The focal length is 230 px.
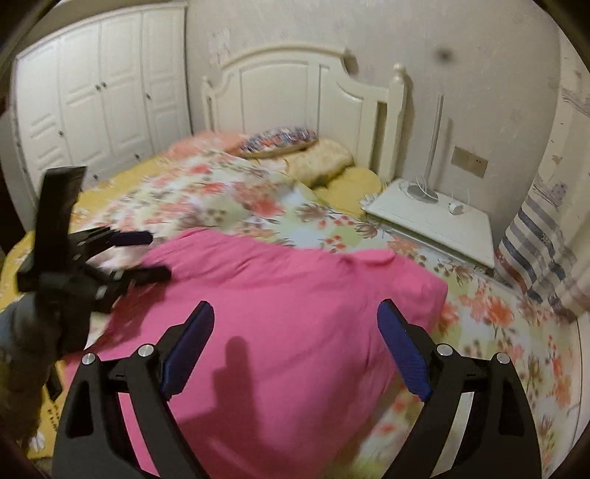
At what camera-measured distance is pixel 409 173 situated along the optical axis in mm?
979

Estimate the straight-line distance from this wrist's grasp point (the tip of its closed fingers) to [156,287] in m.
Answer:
0.130

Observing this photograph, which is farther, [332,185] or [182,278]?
[332,185]

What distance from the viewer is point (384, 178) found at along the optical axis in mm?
1023

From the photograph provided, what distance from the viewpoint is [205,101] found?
149.6cm

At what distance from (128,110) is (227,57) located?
3.192 feet

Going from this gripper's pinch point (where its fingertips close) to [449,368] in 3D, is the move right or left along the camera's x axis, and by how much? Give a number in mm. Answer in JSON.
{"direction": "right", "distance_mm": 51}

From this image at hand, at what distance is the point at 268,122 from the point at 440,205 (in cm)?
110.4

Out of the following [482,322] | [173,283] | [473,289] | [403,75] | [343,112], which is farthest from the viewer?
[343,112]

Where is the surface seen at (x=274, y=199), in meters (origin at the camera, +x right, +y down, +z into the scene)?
(-0.052, -0.102, 0.515)

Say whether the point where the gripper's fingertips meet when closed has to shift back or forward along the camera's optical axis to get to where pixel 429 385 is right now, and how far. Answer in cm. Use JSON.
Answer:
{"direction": "back", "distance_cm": 7.5}

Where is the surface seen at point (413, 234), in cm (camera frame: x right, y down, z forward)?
(40.2, -3.4, 70.9)

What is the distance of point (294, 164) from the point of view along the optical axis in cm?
89.5

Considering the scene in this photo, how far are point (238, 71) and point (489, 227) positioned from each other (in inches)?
66.89

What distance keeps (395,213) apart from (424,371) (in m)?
0.791

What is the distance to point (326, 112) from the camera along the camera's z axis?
1.031m

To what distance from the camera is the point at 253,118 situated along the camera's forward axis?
134.4cm

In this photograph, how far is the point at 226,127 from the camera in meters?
1.548

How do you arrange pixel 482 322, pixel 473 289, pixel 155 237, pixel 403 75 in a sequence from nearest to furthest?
pixel 482 322, pixel 473 289, pixel 155 237, pixel 403 75

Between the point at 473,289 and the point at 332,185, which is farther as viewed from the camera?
the point at 332,185

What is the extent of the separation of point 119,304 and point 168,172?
1.725 feet

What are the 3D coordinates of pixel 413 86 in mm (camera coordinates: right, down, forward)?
(516, -696, 729)

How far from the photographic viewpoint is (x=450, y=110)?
68.7 cm

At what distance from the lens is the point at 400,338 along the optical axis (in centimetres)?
8.4

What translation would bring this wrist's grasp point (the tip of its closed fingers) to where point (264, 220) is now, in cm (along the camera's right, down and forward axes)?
(-6.9, -8.6, 33.8)

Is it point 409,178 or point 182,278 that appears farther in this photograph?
point 409,178

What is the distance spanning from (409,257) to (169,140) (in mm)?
2226
